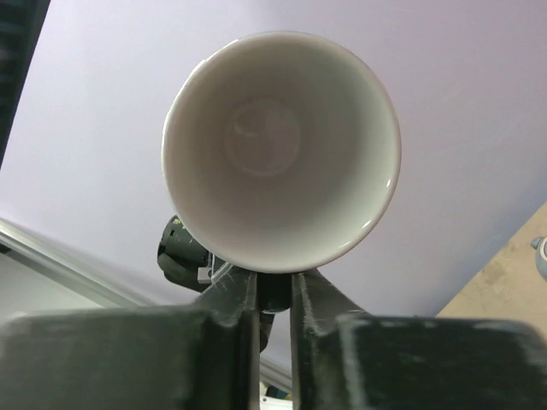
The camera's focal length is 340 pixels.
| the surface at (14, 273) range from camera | 109 cm |
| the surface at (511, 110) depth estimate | 57 cm |
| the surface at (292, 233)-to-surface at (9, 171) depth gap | 61 cm |
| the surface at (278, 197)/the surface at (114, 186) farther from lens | The surface at (114, 186) |
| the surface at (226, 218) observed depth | 11 cm |
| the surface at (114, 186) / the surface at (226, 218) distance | 68 cm |
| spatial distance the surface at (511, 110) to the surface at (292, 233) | 63 cm |
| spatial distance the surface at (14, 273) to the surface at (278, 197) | 132 cm |
